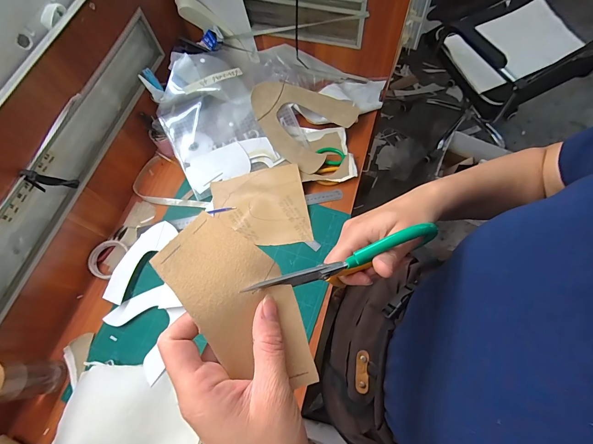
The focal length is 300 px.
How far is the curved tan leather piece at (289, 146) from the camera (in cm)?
80.2
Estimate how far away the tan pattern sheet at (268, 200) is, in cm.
74.6
